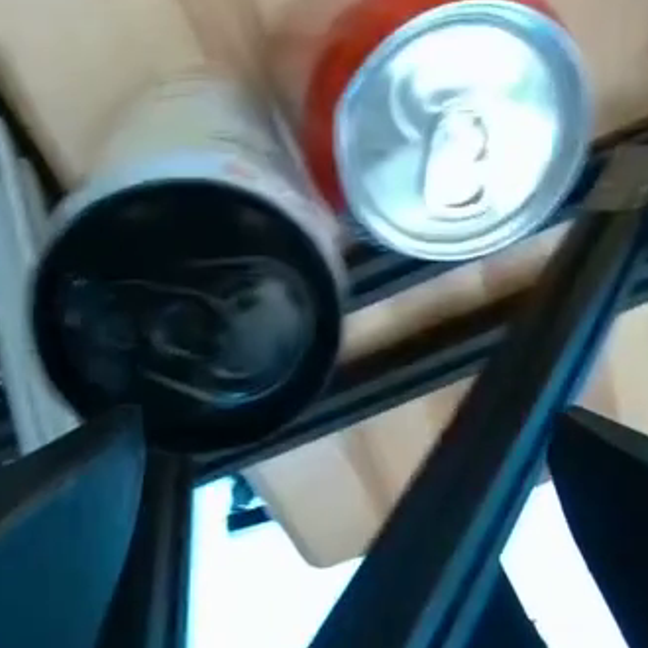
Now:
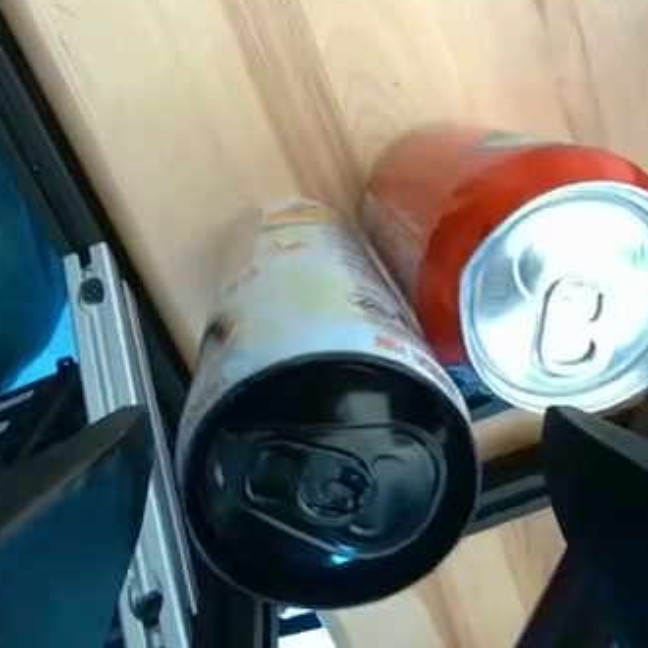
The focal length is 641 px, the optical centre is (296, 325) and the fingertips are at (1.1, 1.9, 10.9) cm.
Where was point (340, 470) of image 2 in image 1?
[198, 311]
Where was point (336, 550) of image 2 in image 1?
[205, 396]
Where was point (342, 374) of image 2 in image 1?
[191, 204]
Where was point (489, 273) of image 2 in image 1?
[368, 110]
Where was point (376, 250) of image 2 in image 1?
[280, 113]
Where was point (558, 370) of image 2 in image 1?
[446, 213]
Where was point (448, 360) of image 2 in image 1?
[337, 208]
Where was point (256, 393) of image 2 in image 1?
[95, 228]
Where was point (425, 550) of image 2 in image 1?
[296, 390]
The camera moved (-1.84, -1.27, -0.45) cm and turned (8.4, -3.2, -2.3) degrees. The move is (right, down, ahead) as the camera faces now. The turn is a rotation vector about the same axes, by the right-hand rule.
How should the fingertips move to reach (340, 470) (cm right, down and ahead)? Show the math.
Match in image 1: (198, 311)
Lens distortion: small
Corrected for the turn = (198, 311) rotated by (-8.4, 3.2, 2.3) degrees = (233, 402)
Shift in x = 233 − 340 = -107 px
Pixels from centre = 233 − 296 = -63 px
Depth = (focal length × move right − pixels from centre × move ahead) / shift = (641 × (-1.84) − (-63) × (-0.45)) / (-107) = (-1179.44 − 28.35) / (-107) = -1207.79 / (-107) = 11.3 cm
Right of the camera = (x − centre x) × depth / focal length = (340 − 296) × 11.3 / 641 = 0.8 cm
Down from the camera = (y − centre y) × depth / focal length = (470 − 325) × 11.3 / 641 = 2.6 cm
From the fingertips = (right, down, depth) − fingertips = (0.8, 2.6, 11.3) − (1.1, 1.9, 10.9) = (-0.3, 0.7, 0.4) cm
Between the fingers? yes
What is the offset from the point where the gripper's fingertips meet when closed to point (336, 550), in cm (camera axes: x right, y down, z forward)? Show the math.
Match in image 1: (205, 396)
Lens distortion: small
Corrected for the turn = (205, 396) rotated by (-8.4, 3.2, 2.3) degrees = (235, 489)
Shift in x = 235 − 336 = -101 px
Pixels from centre = 235 − 296 = -61 px
Depth = (focal length × move right − pixels from centre × move ahead) / shift = (641 × (-1.84) − (-61) × (-0.45)) / (-101) = (-1179.44 − 27.45) / (-101) = -1206.89 / (-101) = 11.9 cm
Right of the camera = (x − centre x) × depth / focal length = (336 − 296) × 11.9 / 641 = 0.7 cm
Down from the camera = (y − centre y) × depth / focal length = (550 − 325) × 11.9 / 641 = 4.2 cm
From the fingertips = (right, down, depth) − fingertips = (0.7, 4.2, 11.9) − (1.1, 1.9, 10.9) = (-0.4, 2.3, 1.0) cm
Between the fingers? no
